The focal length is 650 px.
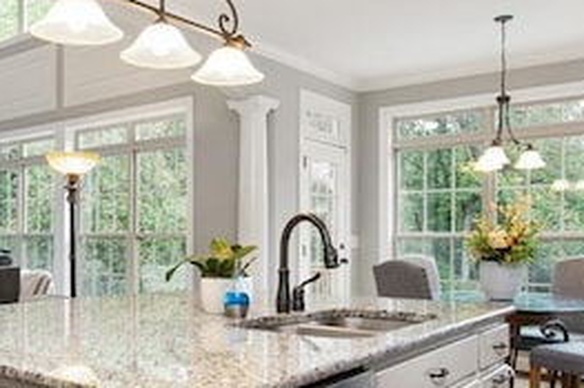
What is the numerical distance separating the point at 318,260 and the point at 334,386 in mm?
4622

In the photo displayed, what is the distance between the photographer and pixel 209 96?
5.53 m

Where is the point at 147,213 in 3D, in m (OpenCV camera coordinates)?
(-1.42, 0.20, 6.19)

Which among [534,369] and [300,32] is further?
[300,32]

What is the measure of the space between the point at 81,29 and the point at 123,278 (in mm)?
4683

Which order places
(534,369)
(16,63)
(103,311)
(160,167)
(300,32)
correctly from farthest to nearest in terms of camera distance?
(16,63) > (160,167) > (300,32) > (534,369) > (103,311)

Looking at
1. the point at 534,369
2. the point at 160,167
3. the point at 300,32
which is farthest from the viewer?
the point at 160,167

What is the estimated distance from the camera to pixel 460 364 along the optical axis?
2295 mm

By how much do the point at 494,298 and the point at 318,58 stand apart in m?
2.57

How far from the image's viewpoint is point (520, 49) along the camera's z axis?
5875mm

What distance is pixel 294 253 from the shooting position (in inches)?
225

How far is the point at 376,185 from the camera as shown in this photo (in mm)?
6581

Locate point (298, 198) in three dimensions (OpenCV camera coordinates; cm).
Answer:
(2, 5, 573)

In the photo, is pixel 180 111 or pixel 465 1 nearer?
pixel 465 1

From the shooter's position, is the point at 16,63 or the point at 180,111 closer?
the point at 180,111

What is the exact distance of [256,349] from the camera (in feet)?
5.37

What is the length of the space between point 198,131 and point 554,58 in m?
2.97

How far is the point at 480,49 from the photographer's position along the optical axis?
5827 millimetres

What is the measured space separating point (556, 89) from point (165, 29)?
450 cm

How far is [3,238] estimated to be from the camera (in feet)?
25.1

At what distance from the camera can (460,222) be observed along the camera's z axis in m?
6.27

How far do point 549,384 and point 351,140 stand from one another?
2.76 m

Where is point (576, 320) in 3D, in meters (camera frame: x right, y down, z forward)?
(1.99, 0.93, 5.10)
